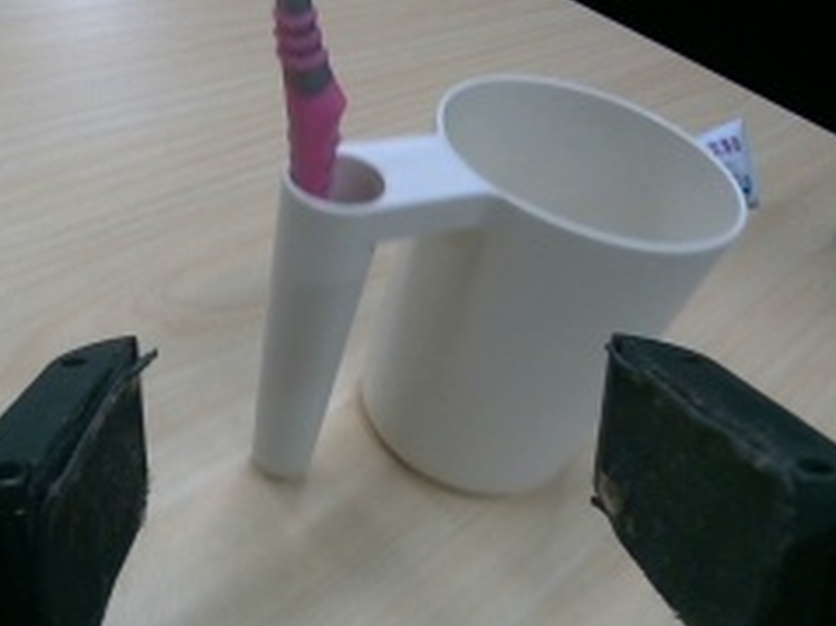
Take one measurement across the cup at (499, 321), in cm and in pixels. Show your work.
Real size ≈ 11.5 cm
Edges: (483, 490), (522, 80)
Size in pixels = √((522 - 483)² + (490 - 80)²) = 412 px
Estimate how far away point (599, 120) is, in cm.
21.0
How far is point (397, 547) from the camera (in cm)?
20.7
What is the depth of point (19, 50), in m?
0.366
